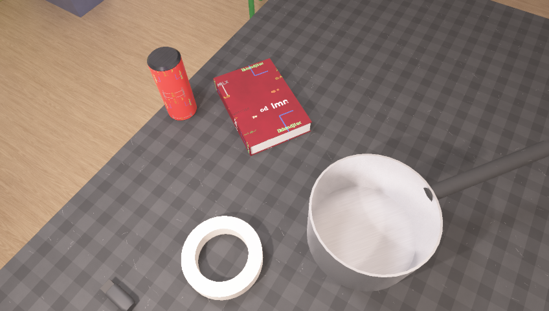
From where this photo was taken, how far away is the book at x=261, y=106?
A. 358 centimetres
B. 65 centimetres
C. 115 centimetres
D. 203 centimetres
B.
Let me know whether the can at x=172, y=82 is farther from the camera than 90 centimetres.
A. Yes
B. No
B.
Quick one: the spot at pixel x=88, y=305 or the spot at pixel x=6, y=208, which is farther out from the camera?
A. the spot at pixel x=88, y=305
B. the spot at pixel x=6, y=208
B.
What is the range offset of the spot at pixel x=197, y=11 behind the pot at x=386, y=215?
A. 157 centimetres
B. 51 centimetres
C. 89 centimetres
A.
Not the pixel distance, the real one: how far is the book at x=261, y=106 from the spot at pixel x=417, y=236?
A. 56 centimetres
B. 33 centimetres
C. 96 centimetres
B.
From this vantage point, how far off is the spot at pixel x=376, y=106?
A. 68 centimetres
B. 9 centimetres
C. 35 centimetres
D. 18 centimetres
A.
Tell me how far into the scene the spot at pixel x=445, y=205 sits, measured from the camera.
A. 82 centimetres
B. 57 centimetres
B.
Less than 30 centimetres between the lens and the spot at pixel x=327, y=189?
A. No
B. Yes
A.
